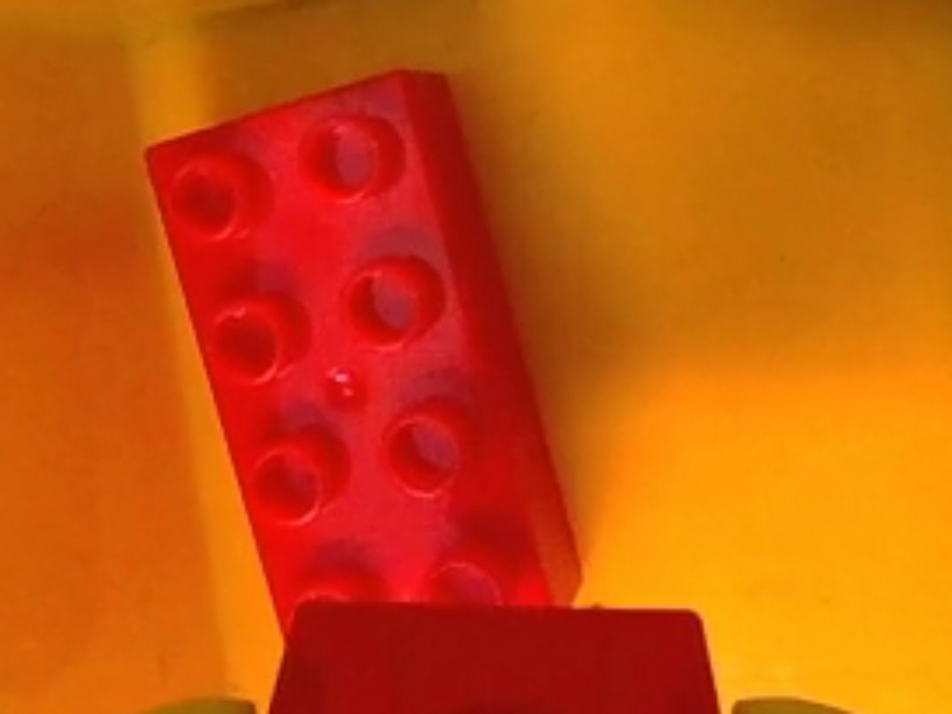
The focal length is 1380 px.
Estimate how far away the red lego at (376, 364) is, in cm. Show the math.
Real size ≈ 3.4 cm
Endpoints: (218, 408), (511, 328)
Size in the image = √((511 − 218)² + (408 − 328)²) = 304 px
Depth = focal length × real size ÷ size in the image = 1380 × 3.4 ÷ 304 = 15.4 cm
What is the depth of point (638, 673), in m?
0.092
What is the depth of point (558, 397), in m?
0.163
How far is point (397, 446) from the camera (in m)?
0.147
